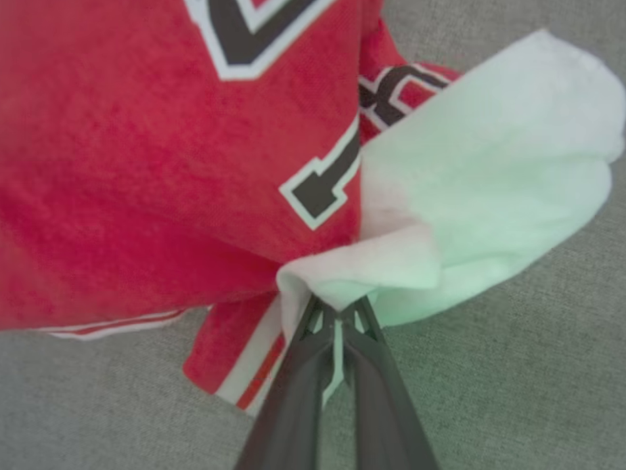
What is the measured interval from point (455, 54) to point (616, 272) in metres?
0.102

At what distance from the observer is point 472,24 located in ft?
0.418

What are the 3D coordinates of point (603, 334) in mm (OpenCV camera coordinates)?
(104, 36, 111)

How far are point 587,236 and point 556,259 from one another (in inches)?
0.61

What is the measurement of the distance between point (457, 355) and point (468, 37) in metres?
0.122

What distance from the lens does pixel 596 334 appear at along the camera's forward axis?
0.365 ft

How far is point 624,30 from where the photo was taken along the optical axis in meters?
0.127

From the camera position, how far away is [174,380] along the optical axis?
0.125m

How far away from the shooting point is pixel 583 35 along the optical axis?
0.413 feet

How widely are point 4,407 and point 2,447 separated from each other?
0.016m

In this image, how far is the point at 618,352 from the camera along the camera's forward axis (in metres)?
0.110

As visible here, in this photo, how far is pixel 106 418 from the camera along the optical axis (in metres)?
0.125

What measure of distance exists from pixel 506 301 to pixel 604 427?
0.056 metres

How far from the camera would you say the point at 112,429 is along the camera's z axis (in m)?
0.124

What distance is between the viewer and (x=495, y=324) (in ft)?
0.372

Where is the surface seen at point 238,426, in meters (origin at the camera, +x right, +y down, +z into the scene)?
(-0.027, 0.069, 0.122)

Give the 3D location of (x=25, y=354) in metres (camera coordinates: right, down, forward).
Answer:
(-0.110, 0.046, 0.130)

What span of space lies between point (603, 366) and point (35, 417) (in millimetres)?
209
